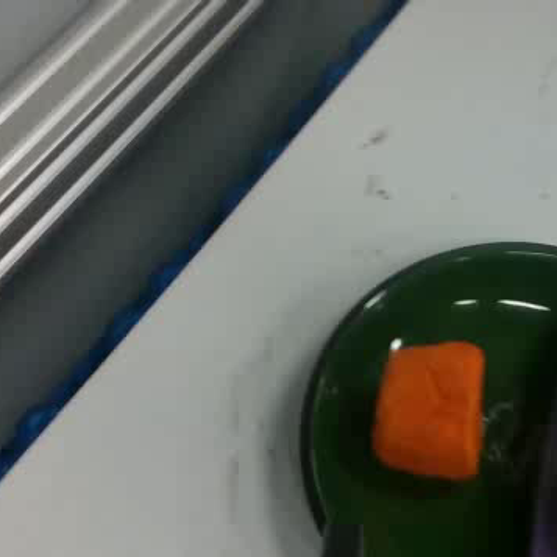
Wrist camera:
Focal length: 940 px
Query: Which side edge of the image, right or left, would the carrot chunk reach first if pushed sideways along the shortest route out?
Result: right
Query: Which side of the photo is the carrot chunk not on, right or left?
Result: left
